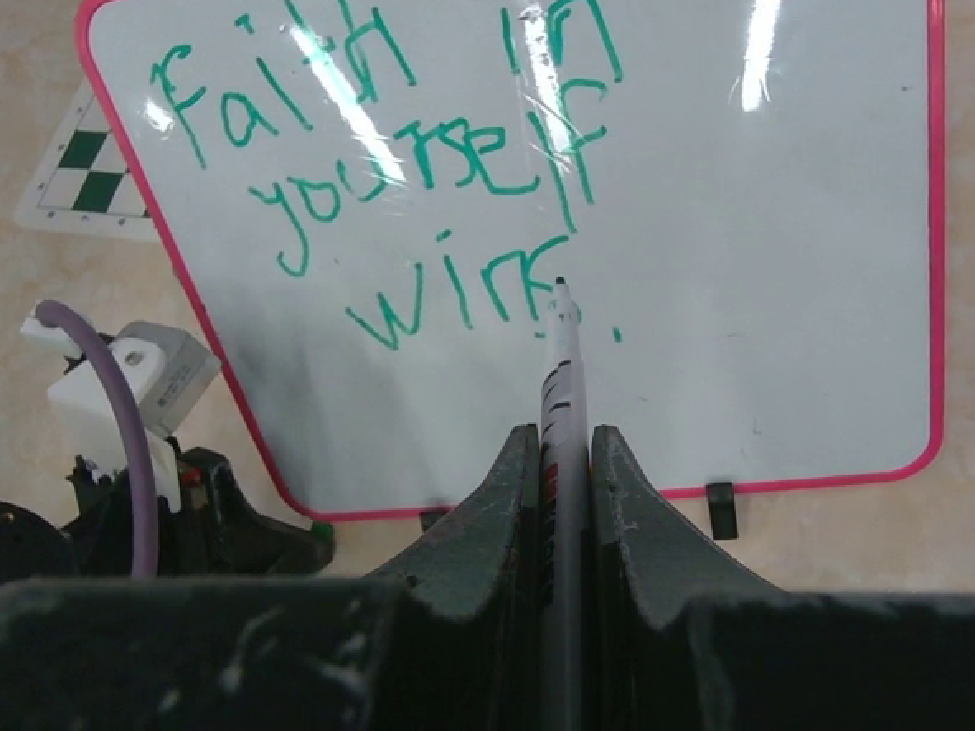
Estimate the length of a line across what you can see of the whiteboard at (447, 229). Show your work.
Physical span: about 35.0 cm
Endpoints: (160, 229), (941, 229)
Apparent span = 941 - 160 = 781 px
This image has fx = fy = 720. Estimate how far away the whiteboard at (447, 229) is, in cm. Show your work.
Depth = focal length * physical span / apparent span = 720 * 35.0 / 781 = 32.3 cm
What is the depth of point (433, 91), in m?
0.29
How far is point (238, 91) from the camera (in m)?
0.30
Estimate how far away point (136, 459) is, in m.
0.27
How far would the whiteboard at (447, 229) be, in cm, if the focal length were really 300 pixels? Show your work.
Depth = focal length * physical span / apparent span = 300 * 35.0 / 781 = 13.4 cm
